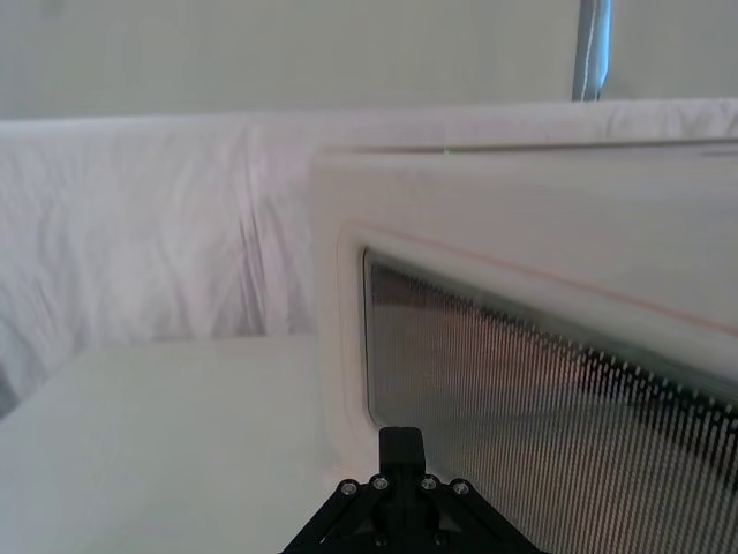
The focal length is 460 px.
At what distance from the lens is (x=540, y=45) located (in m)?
0.869

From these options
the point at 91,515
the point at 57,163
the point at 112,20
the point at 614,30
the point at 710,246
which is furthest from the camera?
the point at 614,30

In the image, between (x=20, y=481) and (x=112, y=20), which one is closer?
(x=20, y=481)

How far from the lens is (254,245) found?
26.57 inches

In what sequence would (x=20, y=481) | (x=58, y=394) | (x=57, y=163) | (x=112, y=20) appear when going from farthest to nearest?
1. (x=112, y=20)
2. (x=57, y=163)
3. (x=58, y=394)
4. (x=20, y=481)

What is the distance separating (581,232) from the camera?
0.159 metres

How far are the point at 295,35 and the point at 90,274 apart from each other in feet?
1.790

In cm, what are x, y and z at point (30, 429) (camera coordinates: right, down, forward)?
(-33.8, 15.0, 44.8)

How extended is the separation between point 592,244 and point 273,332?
2.001 feet

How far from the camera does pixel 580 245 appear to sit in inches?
6.32

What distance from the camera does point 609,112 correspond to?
2.190 ft

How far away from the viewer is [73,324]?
0.683 m

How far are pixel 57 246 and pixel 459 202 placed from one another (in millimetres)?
666

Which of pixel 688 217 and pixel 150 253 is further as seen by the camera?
pixel 150 253

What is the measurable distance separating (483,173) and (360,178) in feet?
0.322

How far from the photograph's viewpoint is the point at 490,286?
0.656ft

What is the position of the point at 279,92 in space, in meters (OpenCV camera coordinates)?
(-0.175, -0.350, 0.859)

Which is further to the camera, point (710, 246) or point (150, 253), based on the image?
point (150, 253)

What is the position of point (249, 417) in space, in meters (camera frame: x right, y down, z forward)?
(-0.123, 0.139, 0.457)

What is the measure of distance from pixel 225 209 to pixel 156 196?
9.7cm

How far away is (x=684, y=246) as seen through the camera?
133 mm

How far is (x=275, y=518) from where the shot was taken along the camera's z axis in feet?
1.097

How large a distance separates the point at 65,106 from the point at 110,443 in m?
0.689
